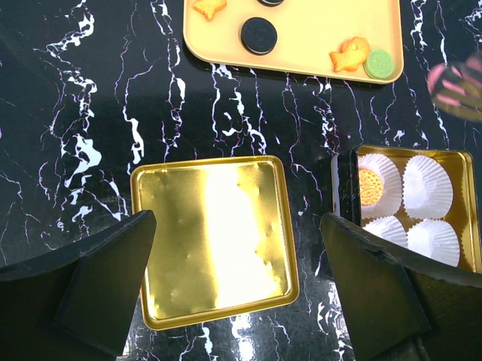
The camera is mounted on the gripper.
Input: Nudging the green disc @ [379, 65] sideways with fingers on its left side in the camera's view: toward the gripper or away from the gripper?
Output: away from the gripper
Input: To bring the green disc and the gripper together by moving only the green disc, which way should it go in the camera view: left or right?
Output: left
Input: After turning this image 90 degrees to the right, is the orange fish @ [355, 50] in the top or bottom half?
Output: bottom
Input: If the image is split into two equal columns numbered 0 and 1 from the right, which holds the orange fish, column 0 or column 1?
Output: column 0
